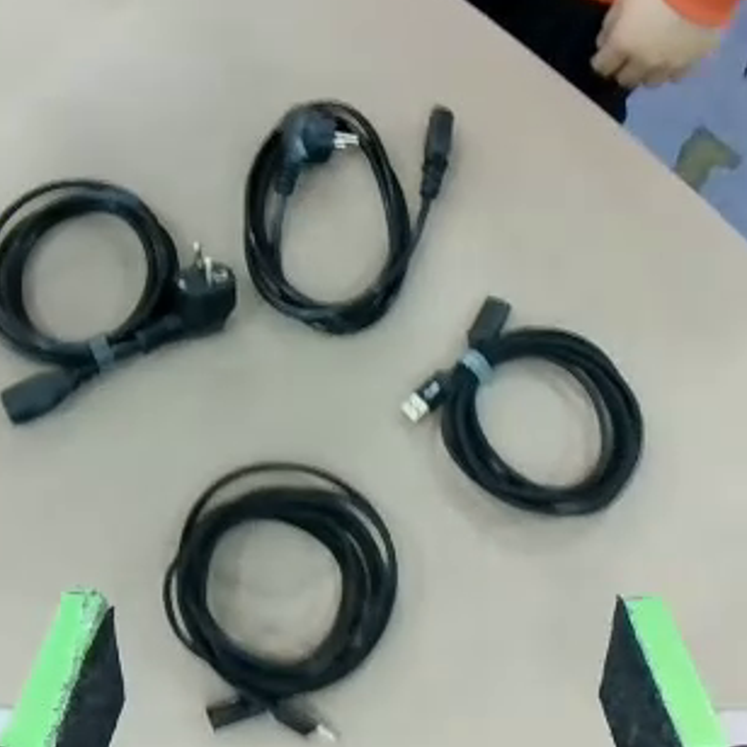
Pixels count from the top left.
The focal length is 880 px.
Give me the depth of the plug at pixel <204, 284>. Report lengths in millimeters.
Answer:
Around 499 millimeters.
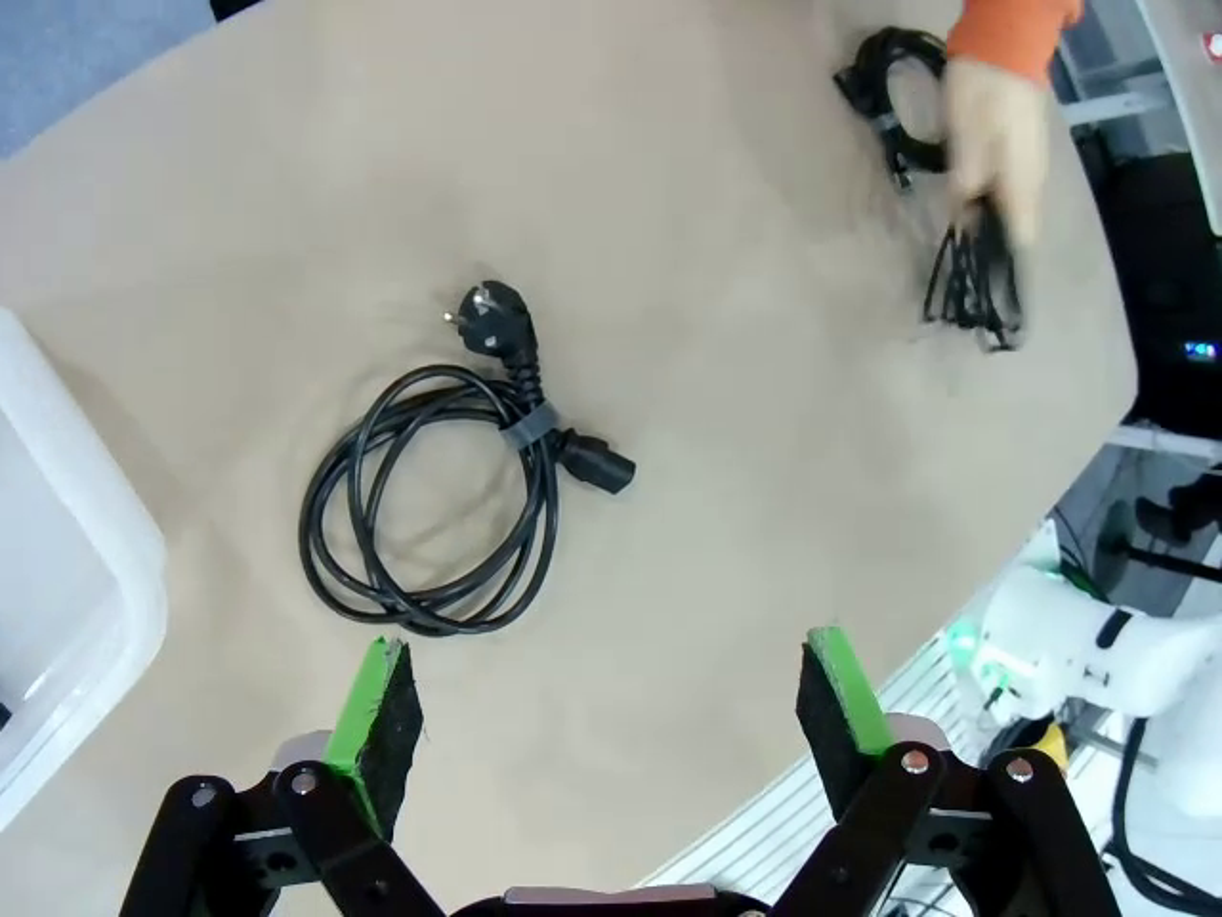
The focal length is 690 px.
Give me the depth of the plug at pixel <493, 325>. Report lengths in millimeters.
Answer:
Around 323 millimeters.
